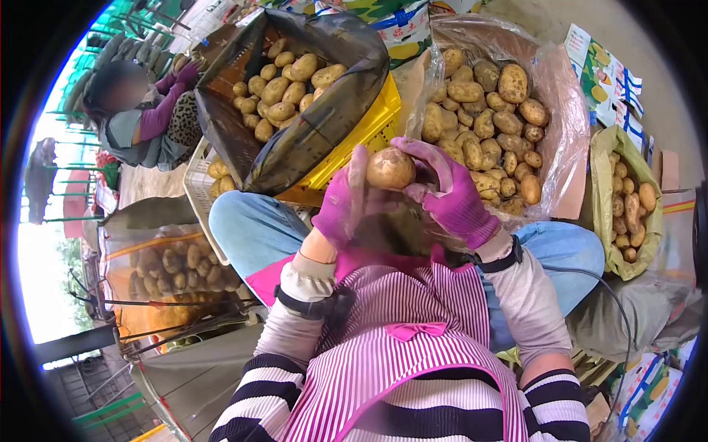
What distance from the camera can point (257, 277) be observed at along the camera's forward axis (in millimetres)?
371

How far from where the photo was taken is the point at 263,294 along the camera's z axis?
38.9 cm

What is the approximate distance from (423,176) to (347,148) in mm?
311

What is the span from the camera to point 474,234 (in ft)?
0.84

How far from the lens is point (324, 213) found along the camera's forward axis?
282 millimetres

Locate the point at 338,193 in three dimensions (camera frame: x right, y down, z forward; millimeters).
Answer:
(-32, -56, 277)

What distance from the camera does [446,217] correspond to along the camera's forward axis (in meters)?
0.26

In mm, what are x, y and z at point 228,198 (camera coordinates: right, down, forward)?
(-250, -73, 359)

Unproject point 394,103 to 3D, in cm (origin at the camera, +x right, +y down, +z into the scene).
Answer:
(7.5, -33.4, 48.8)

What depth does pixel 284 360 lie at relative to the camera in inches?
10.96

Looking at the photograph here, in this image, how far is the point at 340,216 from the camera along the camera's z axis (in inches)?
10.93

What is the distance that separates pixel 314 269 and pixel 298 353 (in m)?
0.14

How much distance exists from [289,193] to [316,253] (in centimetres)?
34.3

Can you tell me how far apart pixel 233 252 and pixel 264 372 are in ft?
0.75

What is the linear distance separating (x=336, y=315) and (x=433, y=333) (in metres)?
0.15

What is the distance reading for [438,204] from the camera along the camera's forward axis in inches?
10.22

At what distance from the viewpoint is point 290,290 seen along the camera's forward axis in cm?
29.7
